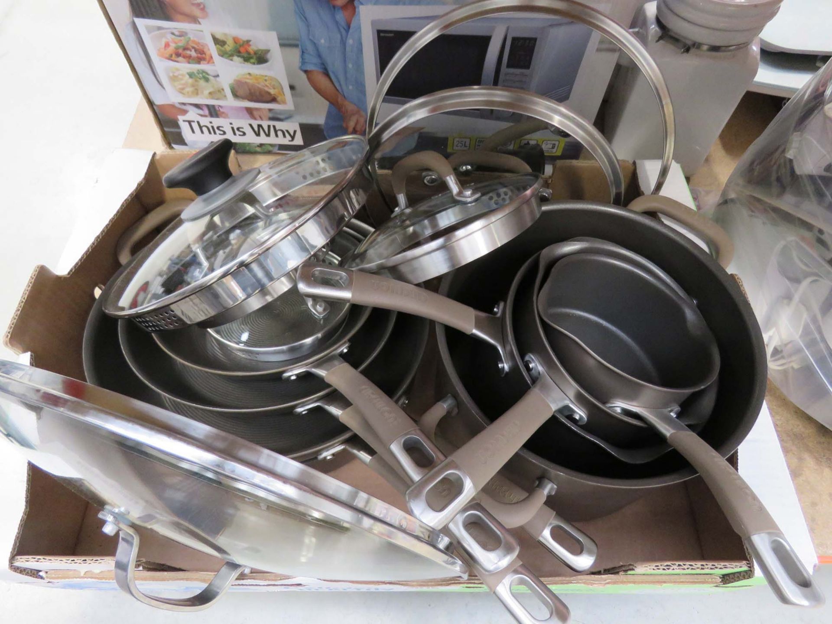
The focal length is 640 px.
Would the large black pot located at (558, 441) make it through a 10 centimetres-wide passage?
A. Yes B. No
B. No
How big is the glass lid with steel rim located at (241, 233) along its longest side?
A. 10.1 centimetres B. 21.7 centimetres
B. 21.7 centimetres
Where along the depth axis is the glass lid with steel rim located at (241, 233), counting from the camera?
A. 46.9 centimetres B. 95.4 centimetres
A. 46.9 centimetres
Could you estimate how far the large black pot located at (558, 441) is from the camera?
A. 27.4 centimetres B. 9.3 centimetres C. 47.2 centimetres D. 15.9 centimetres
C. 47.2 centimetres
